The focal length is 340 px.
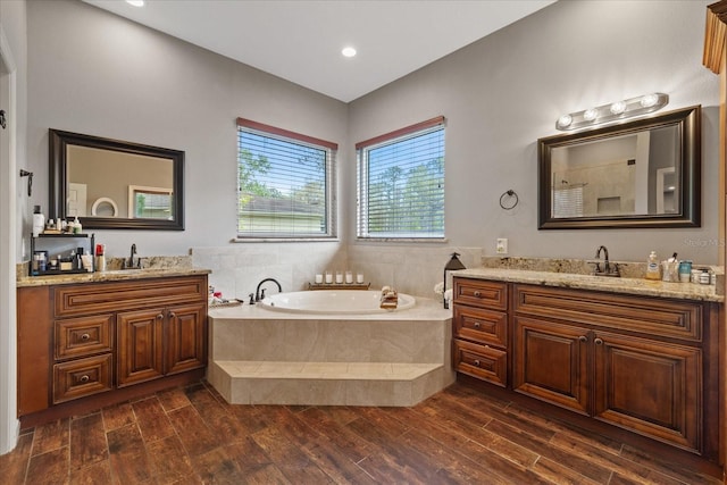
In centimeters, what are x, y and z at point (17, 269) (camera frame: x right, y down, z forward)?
(-201, 16, 200)

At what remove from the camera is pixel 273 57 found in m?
3.26

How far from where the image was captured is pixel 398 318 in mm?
2527

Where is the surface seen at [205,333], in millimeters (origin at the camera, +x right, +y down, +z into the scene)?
(-1229, 705, 2660)

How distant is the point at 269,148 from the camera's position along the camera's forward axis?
3.66 m

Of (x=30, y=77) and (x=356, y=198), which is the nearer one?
(x=30, y=77)

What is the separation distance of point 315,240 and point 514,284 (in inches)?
91.5

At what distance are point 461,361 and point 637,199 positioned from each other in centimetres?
160

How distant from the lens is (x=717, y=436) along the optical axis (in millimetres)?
1576

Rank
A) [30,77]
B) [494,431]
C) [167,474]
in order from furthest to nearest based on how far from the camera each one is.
[30,77] > [494,431] > [167,474]

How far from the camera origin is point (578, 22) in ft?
8.18

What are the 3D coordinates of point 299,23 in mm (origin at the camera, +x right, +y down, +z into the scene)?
(-519, -1774, 2775)

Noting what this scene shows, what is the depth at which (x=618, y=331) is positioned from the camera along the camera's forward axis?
1846 mm

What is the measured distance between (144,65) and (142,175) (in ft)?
2.97

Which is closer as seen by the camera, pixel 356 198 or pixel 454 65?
pixel 454 65

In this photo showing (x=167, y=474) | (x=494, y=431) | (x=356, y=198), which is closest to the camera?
(x=167, y=474)

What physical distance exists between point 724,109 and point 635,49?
2.88 feet

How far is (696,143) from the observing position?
2.00m

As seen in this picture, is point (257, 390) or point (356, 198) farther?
point (356, 198)

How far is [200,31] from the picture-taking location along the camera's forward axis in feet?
9.43

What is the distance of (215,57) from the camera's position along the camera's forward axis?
3205 millimetres

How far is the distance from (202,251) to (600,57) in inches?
136

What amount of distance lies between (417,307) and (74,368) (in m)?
2.41
